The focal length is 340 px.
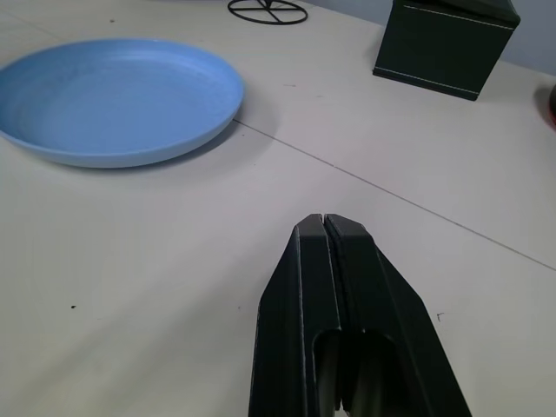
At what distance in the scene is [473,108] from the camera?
387 millimetres

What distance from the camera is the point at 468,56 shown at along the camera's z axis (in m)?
0.37

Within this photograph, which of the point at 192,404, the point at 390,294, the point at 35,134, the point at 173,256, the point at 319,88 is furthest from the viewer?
the point at 319,88

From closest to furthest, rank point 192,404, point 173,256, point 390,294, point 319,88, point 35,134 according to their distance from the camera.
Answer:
point 390,294
point 192,404
point 173,256
point 35,134
point 319,88

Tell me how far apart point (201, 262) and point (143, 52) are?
26.1cm

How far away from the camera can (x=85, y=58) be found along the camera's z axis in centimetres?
33.3

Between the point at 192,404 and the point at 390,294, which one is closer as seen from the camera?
the point at 390,294

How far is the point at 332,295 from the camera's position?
0.205 ft

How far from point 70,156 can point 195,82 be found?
0.537 ft

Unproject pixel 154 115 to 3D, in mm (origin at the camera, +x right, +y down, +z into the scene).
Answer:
(-105, -82, 297)

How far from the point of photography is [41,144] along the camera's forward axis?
0.25 meters

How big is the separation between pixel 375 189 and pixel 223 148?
0.12 metres

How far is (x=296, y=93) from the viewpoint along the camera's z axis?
353mm

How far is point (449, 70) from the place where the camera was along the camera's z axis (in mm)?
383

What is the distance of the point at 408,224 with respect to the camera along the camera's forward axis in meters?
0.24

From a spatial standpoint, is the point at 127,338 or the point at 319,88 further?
the point at 319,88

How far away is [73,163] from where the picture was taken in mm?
219

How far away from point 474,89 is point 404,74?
0.08 metres

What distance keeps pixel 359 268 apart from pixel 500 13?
40.6 cm

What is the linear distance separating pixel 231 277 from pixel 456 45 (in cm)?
35.6

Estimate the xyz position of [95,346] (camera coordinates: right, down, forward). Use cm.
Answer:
(-8.0, 6.2, 15.3)

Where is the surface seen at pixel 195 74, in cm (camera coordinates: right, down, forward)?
(-7.9, -13.6, 34.4)
